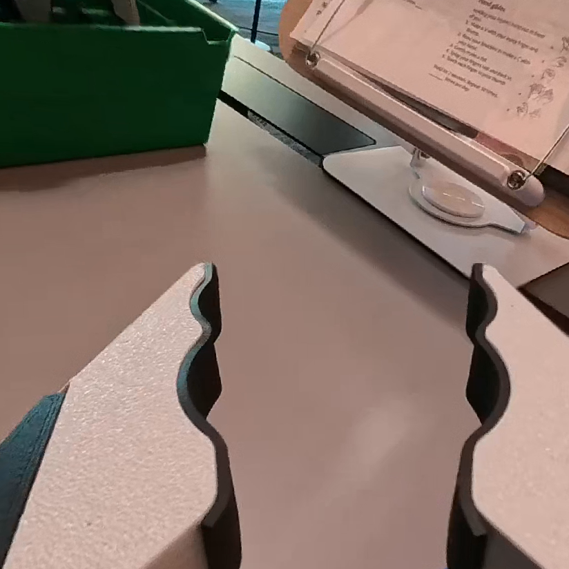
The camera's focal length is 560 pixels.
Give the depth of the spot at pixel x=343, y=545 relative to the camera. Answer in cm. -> 23.8
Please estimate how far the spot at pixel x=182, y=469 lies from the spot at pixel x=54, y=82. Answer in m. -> 0.393
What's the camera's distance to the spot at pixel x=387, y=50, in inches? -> 16.1
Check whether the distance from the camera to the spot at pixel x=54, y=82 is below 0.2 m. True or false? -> false
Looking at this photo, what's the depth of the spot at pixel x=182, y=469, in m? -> 0.077
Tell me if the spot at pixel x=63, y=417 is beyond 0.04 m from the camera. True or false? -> true
